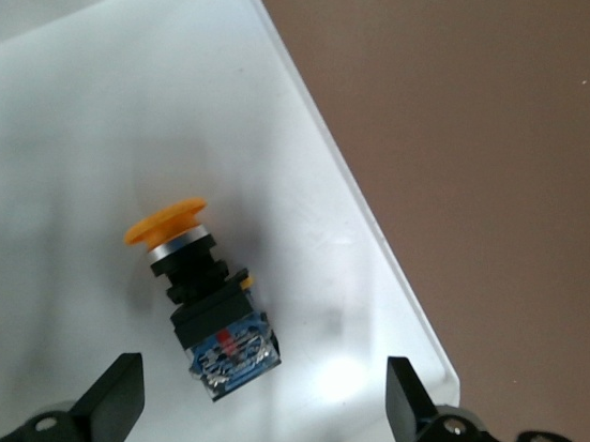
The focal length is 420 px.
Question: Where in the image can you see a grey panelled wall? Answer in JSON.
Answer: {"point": null}

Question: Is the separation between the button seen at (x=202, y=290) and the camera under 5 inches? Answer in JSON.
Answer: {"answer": false}

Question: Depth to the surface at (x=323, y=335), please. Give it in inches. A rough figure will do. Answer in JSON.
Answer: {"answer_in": 8}

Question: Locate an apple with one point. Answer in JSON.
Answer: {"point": null}

